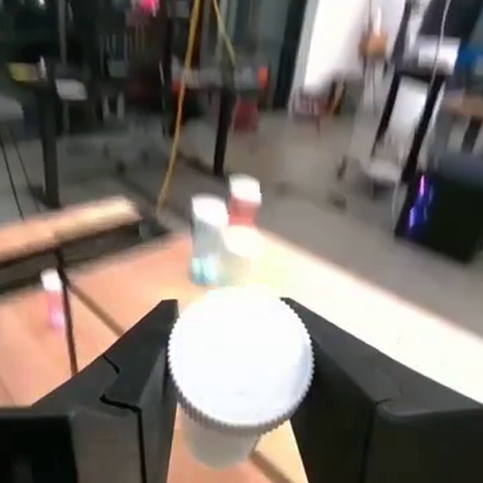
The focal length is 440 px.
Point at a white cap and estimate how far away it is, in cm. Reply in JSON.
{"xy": [239, 361], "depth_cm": 7.8}
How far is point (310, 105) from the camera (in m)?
5.508
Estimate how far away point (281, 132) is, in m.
4.886
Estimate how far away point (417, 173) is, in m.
2.572
